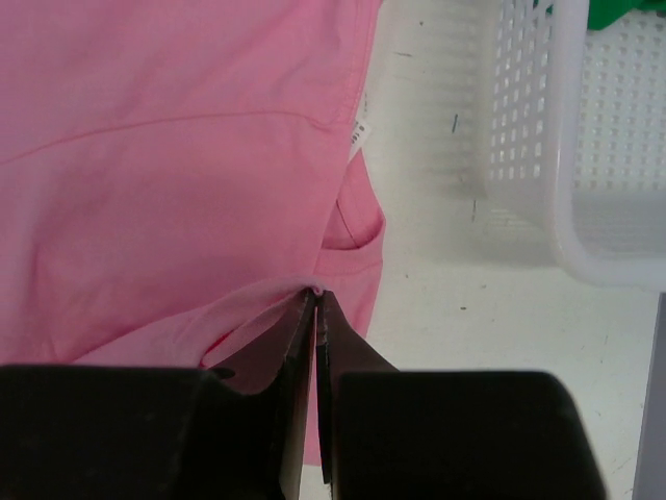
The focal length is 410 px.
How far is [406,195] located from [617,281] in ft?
0.414

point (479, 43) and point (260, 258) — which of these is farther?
point (479, 43)

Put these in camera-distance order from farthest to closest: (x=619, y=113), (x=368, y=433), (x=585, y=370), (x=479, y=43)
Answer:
(x=585, y=370) > (x=619, y=113) > (x=479, y=43) > (x=368, y=433)

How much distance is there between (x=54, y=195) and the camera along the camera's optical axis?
20.9cm

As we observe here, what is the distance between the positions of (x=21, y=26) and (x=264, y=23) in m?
0.119

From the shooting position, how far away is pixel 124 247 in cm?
21.7

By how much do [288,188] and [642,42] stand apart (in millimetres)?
282

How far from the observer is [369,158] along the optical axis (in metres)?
0.255

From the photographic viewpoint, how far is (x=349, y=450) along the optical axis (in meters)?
0.031

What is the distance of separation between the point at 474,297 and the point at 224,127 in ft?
0.660

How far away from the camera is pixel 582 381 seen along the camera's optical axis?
0.332 metres

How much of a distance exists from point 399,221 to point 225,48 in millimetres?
144

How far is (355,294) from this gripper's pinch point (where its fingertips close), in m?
0.108

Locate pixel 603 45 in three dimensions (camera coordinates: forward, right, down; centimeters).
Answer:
(28.4, 19.0, -14.9)

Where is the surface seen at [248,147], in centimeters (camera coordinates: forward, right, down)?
(23.3, -4.9, -6.2)

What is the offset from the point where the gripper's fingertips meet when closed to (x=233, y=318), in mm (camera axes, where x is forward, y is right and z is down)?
(38, -40, 12)

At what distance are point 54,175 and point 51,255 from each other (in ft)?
0.136

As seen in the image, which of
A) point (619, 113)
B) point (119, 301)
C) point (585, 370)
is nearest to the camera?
point (119, 301)

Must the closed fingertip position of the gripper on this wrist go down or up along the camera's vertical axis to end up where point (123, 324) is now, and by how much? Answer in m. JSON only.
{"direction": "down", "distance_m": 0.020}

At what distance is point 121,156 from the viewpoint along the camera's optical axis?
0.710 feet

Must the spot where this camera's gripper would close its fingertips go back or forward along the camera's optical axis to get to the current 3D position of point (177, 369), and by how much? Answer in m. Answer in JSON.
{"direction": "back", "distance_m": 0.114}

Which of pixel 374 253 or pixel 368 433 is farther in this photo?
pixel 374 253

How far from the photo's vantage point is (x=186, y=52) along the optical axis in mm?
218

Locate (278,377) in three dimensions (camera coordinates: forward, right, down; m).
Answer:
(0.074, -0.010, 0.022)

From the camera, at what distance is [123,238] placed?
0.713ft

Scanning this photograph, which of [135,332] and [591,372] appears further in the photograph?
[591,372]

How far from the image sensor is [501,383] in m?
0.034
